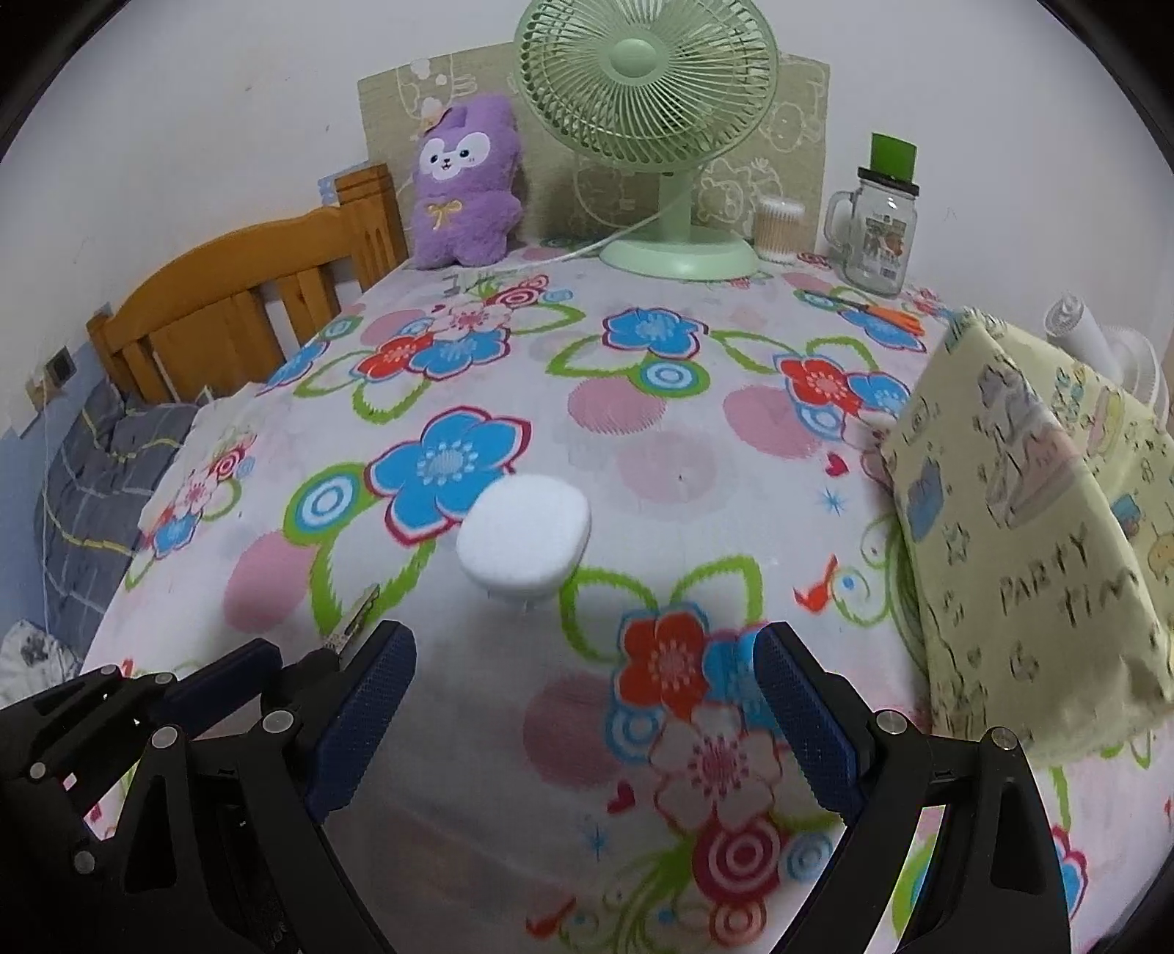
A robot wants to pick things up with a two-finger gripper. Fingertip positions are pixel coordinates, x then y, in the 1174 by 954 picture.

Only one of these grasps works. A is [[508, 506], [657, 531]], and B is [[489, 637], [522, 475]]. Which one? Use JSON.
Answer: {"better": "B", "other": "finger_hits_object"}

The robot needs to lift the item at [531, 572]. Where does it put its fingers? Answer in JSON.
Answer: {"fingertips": [[437, 567], [620, 522]]}

